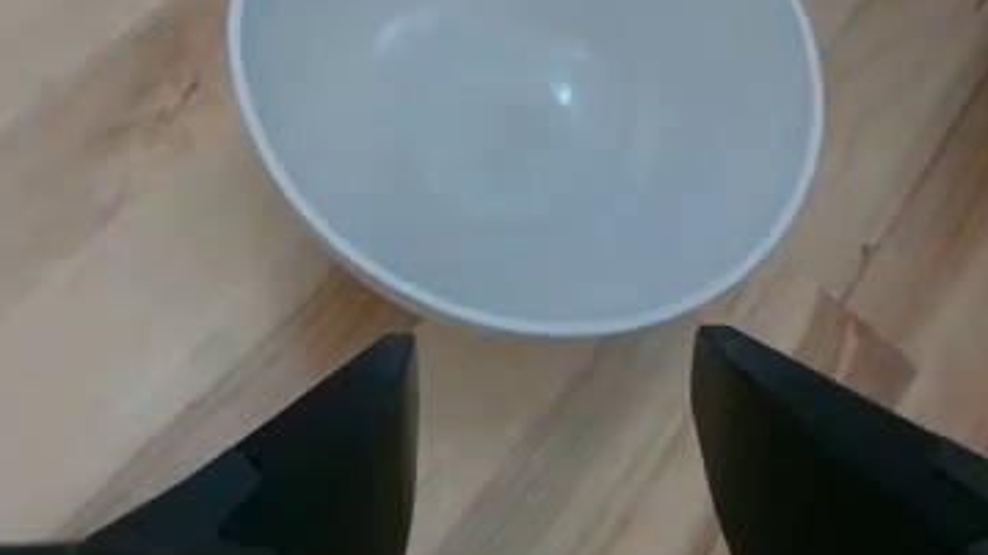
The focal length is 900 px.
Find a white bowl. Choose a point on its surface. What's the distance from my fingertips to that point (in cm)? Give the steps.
Where the fingertips would meet: at (551, 369), depth ~ 11.0 cm
White bowl: at (525, 51), depth ~ 28.4 cm
Forward = object depth - fingertip depth = 28.4 - 11.0 = 17.4 cm
Right of the fingertips ~ 0.8 cm
Down from the fingertips ~ -7.0 cm
Total distance = sqrt(forward**2 + right**2 + down**2) = sqrt(17.4**2 + 0.8**2 + (-7.0)**2) = 18.8 cm
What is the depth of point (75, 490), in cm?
23.1
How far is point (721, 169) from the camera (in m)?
0.247
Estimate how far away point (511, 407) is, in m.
0.261
